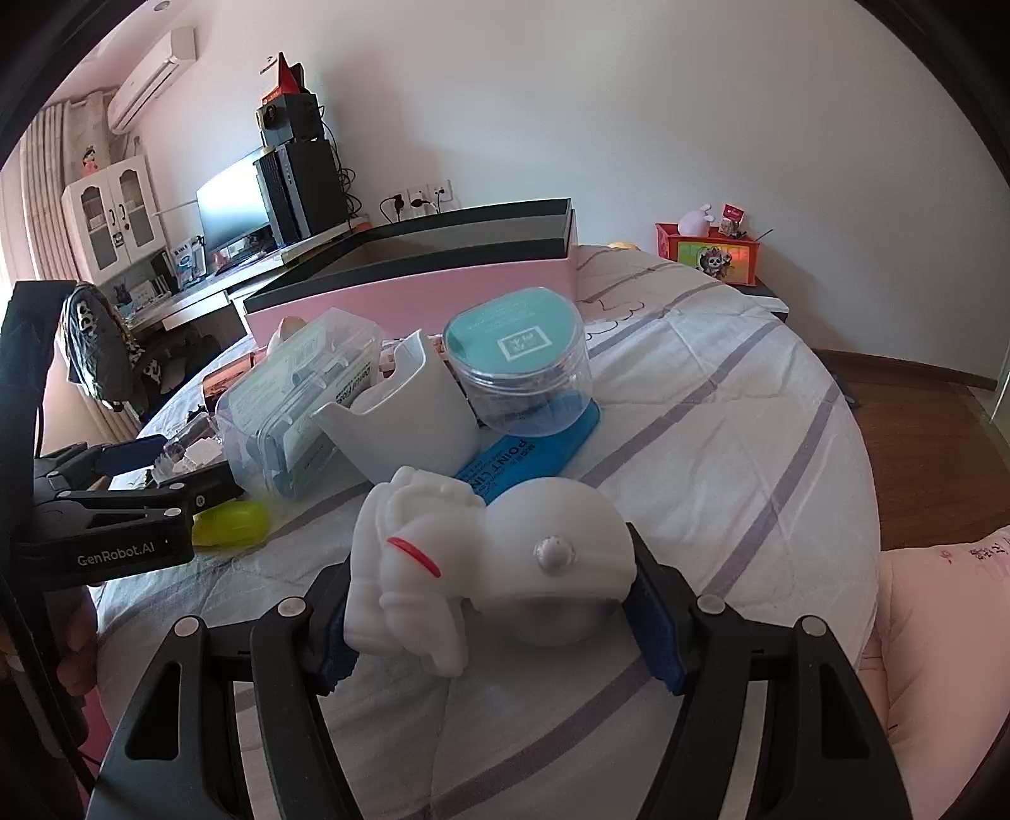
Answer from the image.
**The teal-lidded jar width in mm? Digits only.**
45

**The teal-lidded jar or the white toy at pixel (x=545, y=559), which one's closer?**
white toy

